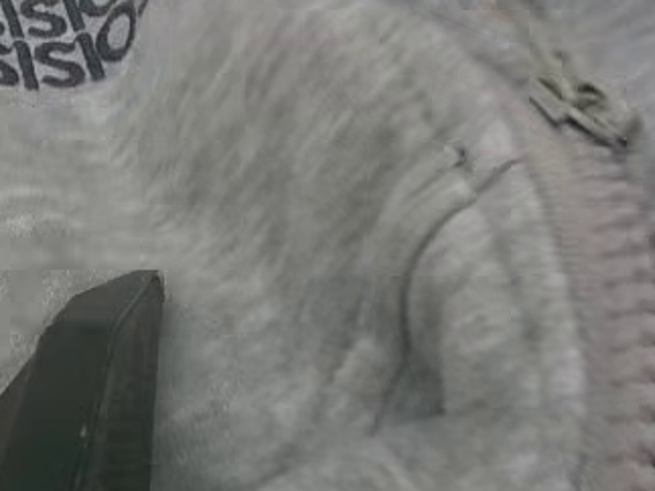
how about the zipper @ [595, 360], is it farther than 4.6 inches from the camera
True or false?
False
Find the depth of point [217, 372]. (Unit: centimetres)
9.7 centimetres
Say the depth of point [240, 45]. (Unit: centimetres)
10.6 centimetres
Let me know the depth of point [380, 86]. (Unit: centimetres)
9.2 centimetres
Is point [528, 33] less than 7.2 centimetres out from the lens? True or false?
False
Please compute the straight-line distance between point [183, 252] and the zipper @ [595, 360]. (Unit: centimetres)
5.5 centimetres
